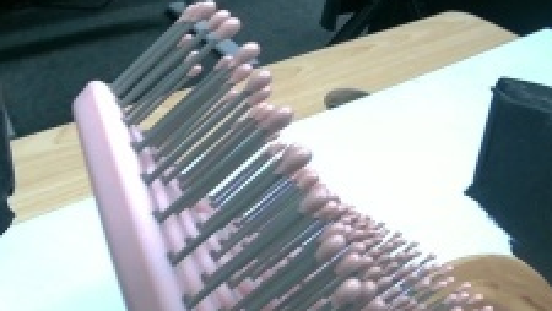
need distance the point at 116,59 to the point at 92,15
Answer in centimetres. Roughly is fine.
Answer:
Looks like 33 centimetres.
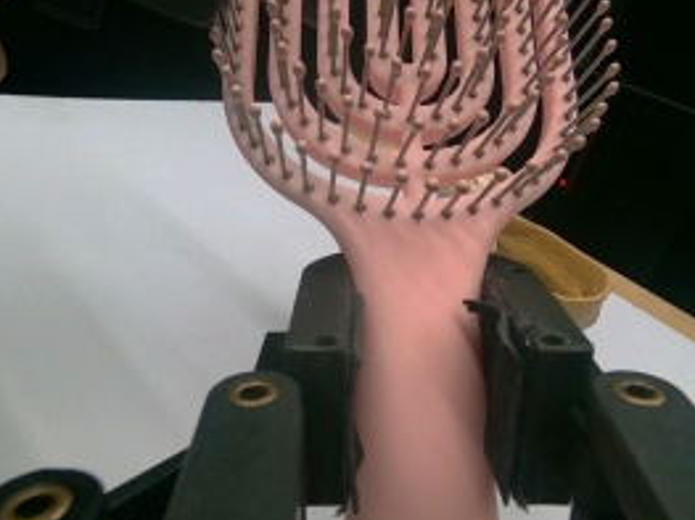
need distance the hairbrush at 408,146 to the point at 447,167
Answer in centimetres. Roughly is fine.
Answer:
Looks like 1 centimetre.
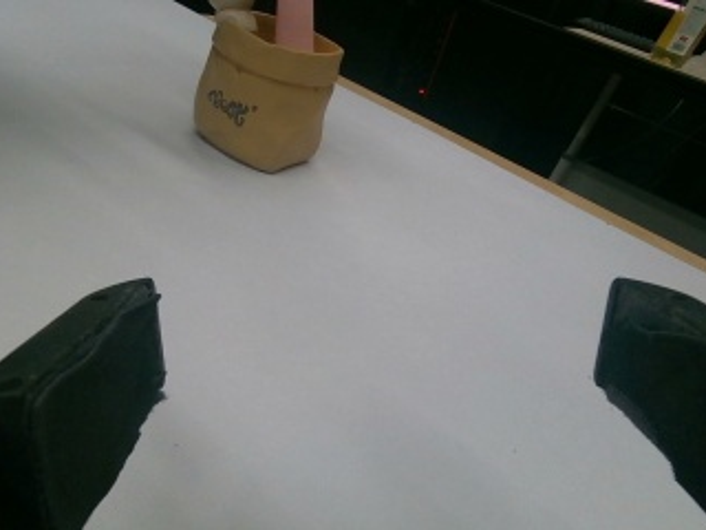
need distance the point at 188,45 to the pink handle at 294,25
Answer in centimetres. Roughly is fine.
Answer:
Looks like 25 centimetres.
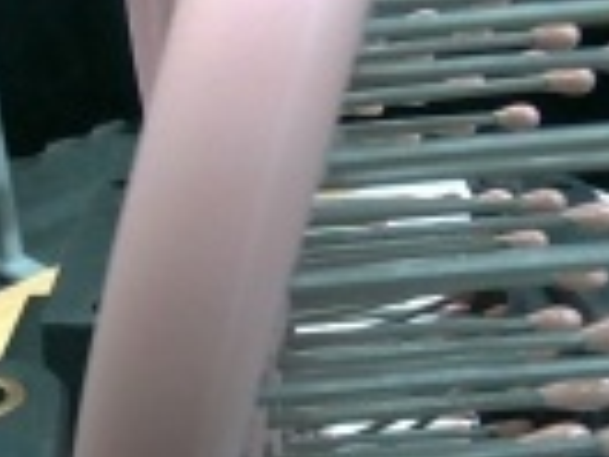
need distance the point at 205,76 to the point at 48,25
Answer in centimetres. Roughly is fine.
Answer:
Looks like 245 centimetres.
